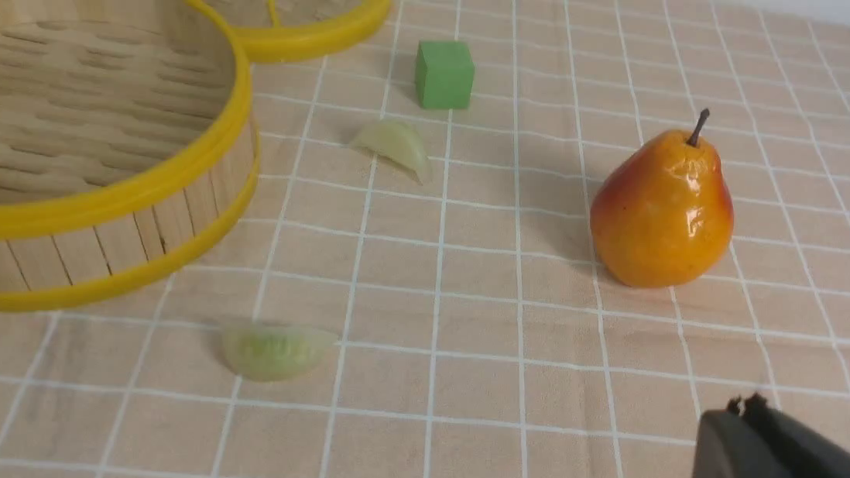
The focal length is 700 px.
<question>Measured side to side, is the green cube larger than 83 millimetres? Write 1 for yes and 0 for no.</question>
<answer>0</answer>
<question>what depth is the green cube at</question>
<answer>487 millimetres</answer>
